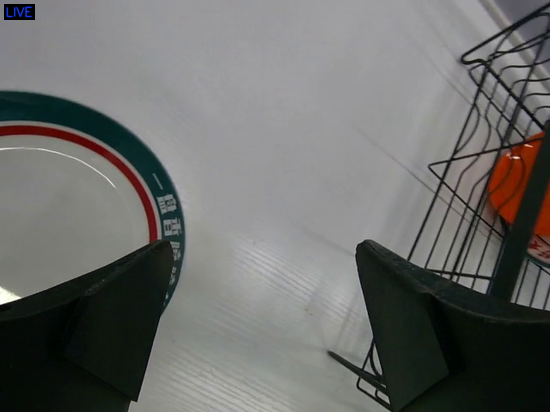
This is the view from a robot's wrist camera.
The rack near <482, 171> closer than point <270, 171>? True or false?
false
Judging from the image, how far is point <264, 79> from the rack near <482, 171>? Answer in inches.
Approximately 12.0 in.
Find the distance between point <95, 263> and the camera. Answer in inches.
It's roughly 9.6 in from the lens.
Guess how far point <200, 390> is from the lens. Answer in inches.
Point <200, 390> sits about 10.7 in away.
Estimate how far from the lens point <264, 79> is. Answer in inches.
I'd say 12.1 in.
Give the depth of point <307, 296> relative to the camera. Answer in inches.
That's 12.4 in.
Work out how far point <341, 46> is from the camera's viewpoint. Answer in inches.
Roughly 13.5 in.
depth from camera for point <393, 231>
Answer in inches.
I'd say 14.1 in.
